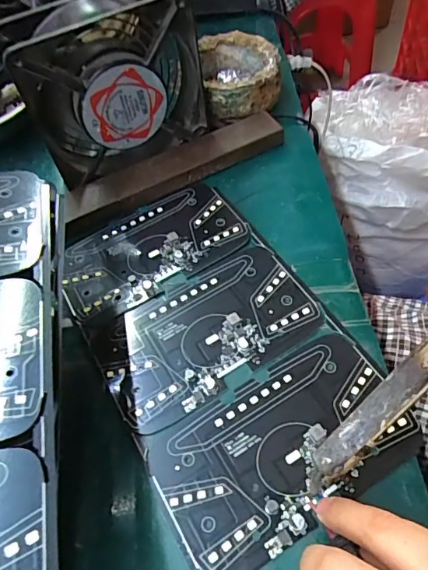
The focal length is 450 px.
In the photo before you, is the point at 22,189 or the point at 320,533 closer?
the point at 320,533

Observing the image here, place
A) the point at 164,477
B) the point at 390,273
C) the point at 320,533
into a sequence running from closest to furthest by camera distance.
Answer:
the point at 320,533, the point at 164,477, the point at 390,273

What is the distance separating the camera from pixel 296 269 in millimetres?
293

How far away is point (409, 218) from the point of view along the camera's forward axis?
739mm

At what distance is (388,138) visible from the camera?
0.727 meters

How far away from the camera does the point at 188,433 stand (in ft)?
0.786

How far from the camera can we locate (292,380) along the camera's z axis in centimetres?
25.0

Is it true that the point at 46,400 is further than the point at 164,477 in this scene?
No

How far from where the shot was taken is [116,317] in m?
0.284

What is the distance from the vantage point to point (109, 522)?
22.0 cm

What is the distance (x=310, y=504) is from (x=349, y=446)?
4.7 cm

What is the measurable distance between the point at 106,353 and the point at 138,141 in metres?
0.160

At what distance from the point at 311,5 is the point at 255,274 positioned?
120.8 cm

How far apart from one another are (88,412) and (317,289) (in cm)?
15.5

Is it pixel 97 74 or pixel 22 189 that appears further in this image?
pixel 97 74

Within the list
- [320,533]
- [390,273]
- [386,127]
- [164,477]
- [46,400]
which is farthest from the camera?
[390,273]

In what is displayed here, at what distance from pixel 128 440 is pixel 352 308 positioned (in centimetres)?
15.1

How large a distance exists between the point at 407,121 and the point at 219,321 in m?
0.672

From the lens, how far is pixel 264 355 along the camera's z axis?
0.852ft

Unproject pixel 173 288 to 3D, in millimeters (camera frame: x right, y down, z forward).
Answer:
(-26, 2, 292)

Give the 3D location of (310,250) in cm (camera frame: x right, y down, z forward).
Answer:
(6.4, -2.3, 30.0)

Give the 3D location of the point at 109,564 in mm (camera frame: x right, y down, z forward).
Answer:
(-49, 131, 210)

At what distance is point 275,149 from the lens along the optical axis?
0.358 metres
